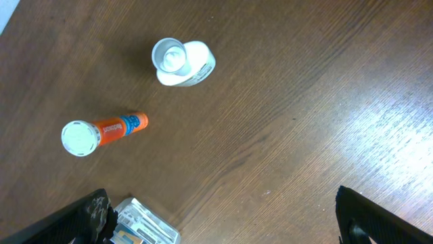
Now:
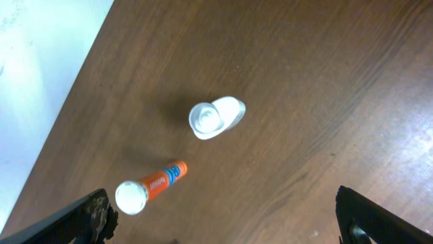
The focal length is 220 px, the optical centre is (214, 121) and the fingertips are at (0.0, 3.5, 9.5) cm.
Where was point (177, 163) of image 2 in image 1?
[137, 114]
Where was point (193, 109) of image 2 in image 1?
[158, 44]
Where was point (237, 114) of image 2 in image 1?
[205, 63]
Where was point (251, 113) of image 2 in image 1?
[220, 69]
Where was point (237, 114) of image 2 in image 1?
[206, 64]
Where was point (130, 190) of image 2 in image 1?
[79, 130]
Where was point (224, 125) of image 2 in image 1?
[190, 72]
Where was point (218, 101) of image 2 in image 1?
[188, 44]
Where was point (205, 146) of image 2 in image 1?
[169, 99]
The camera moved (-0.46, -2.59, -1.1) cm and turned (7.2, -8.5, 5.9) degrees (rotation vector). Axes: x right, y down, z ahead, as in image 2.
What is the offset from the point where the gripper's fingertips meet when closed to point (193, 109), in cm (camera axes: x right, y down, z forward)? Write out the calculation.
Match in image 1: (158, 44)
Lens distortion: small
With the camera's turn undone = (158, 44) rotated by (-7.2, 8.5, -5.9) degrees = (187, 80)
Parallax in y = 80 − 109 = -29 px
Pixels from centre = 80 − 121 = -41 px
Depth = (focal length × move down − pixels from centre × move ahead) ÷ parallax = (220 × (-2.59) − (-41) × (-1.1)) ÷ (-29) = (-569.8 − 45.1) ÷ (-29) = -614.9 ÷ (-29) = 21.2 cm
Right of the camera = (x − centre x) × depth ÷ focal length = (193 − 214) × 21.2 ÷ 220 = -2.0 cm
Down from the camera = (y − centre y) × depth ÷ focal length = (109 − 121) × 21.2 ÷ 220 = -1.2 cm
Offset = (right, down, depth) − fingertips = (-2.0, -1.2, 21.2) − (0.0, 3.5, 9.5) = (-2.0, -4.7, 11.7) cm
Between the fingers? no
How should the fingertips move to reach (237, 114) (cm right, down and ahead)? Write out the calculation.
Match in image 1: (205, 63)
Lens distortion: small
With the camera's turn undone = (205, 63) rotated by (-7.2, 8.5, -5.9) degrees = (233, 91)
Parallax in y = 91 − 114 = -23 px
Pixels from centre = 91 − 121 = -30 px
Depth = (focal length × move down − pixels from centre × move ahead) ÷ parallax = (220 × (-2.59) − (-30) × (-1.1)) ÷ (-23) = (-569.8 − 33) ÷ (-23) = -602.8 ÷ (-23) = 26.2 cm
Right of the camera = (x − centre x) × depth ÷ focal length = (237 − 214) × 26.2 ÷ 220 = 2.7 cm
Down from the camera = (y − centre y) × depth ÷ focal length = (114 − 121) × 26.2 ÷ 220 = -0.8 cm
Offset = (right, down, depth) − fingertips = (2.7, -0.8, 26.2) − (0.0, 3.5, 9.5) = (2.7, -4.3, 16.7) cm
Between the fingers? no
